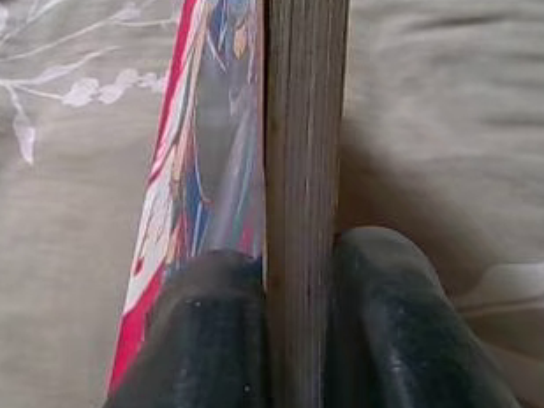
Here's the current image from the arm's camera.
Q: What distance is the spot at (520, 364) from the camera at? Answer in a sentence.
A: The camera sees the spot at (520, 364) at a depth of 21.1 cm.
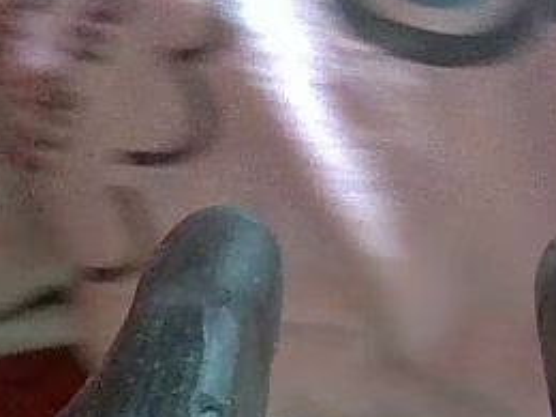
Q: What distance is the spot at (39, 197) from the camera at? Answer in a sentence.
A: The camera sees the spot at (39, 197) at a depth of 30.0 cm.
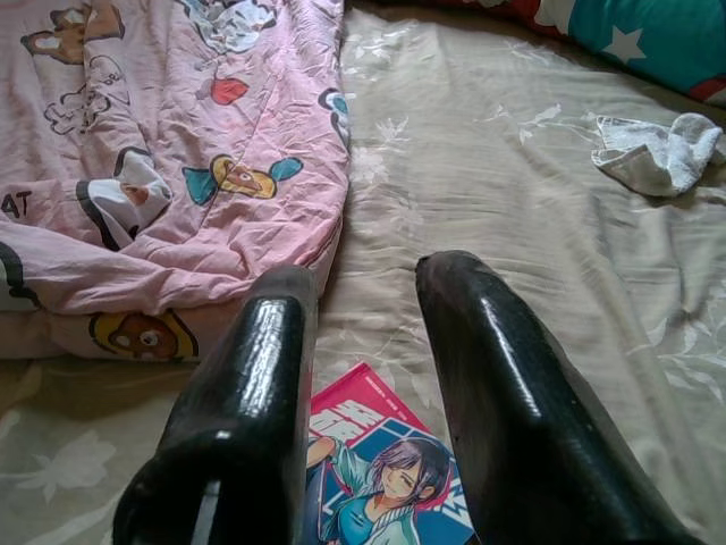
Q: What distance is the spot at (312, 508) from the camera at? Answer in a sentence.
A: The camera sees the spot at (312, 508) at a depth of 30.9 cm.
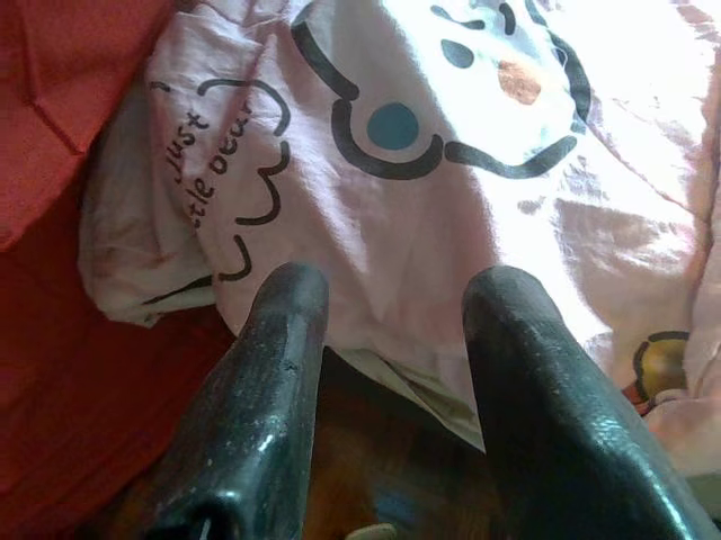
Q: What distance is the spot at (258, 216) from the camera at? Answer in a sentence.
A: The camera sees the spot at (258, 216) at a depth of 25.4 cm.
